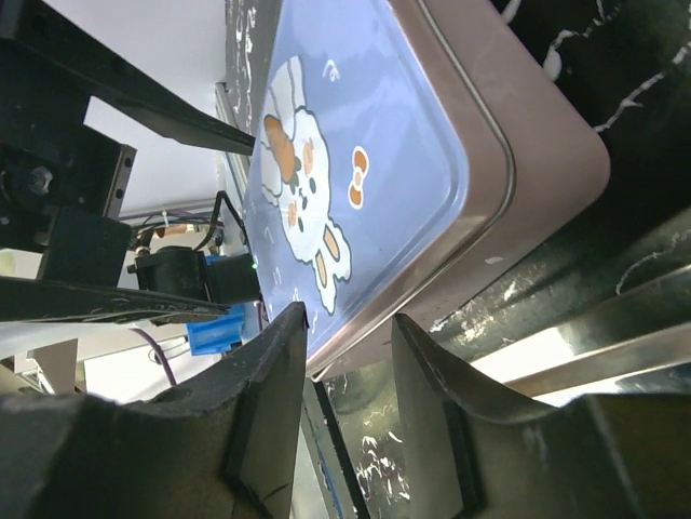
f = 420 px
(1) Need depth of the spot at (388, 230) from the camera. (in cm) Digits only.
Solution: 12.0
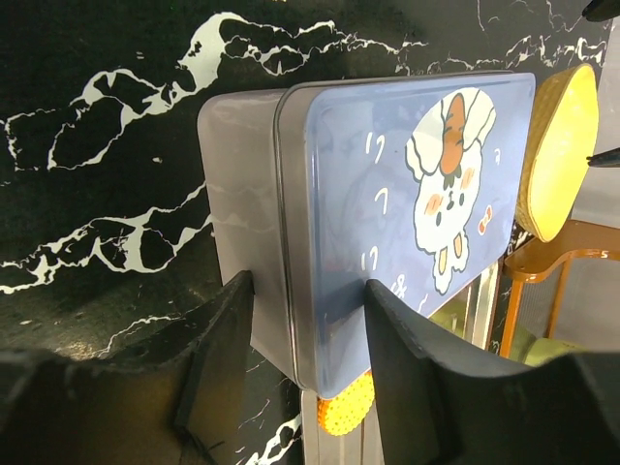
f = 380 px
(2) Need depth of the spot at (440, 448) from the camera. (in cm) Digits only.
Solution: 6.4
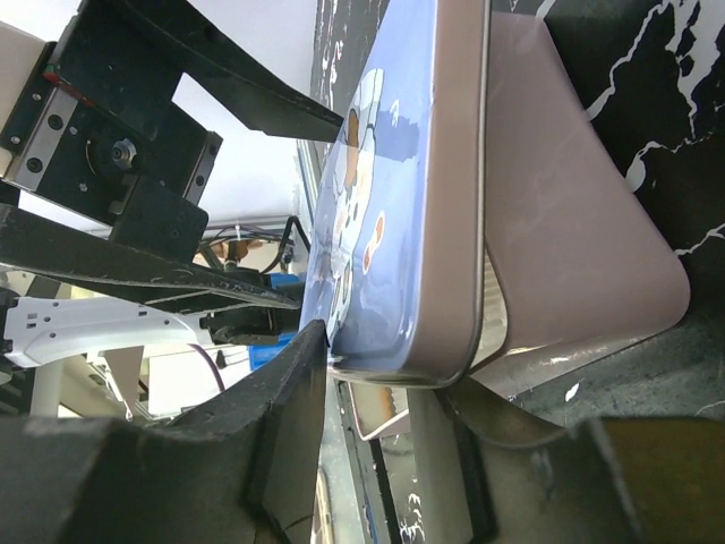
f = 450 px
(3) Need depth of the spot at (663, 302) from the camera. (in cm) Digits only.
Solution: 10.4
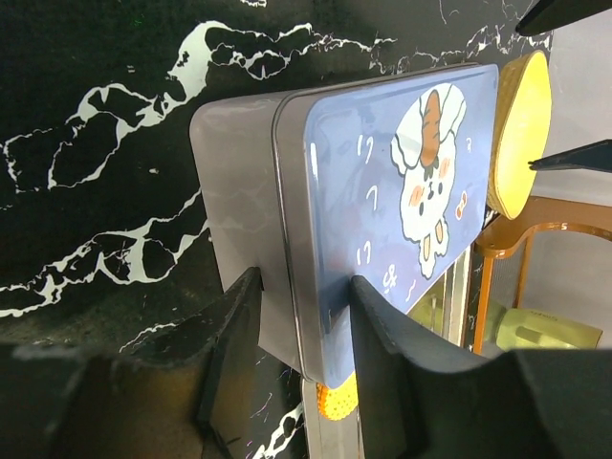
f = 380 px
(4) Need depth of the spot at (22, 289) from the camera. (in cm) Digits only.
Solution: 11.9
